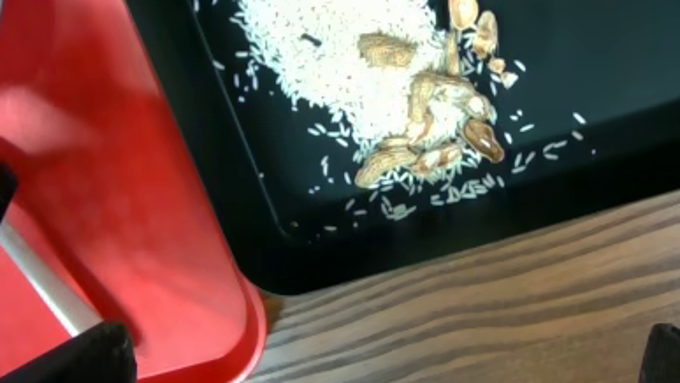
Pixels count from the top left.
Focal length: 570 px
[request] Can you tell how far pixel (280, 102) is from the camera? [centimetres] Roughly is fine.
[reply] That's 28 cm.
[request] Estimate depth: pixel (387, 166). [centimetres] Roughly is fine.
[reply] Close to 28 cm.
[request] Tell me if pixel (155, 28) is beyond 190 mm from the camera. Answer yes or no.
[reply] Yes
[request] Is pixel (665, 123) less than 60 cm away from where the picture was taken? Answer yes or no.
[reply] Yes
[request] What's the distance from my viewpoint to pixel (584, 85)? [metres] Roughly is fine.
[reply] Estimated at 0.25 m.
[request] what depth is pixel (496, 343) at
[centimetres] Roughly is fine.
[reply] I'd say 31 cm.
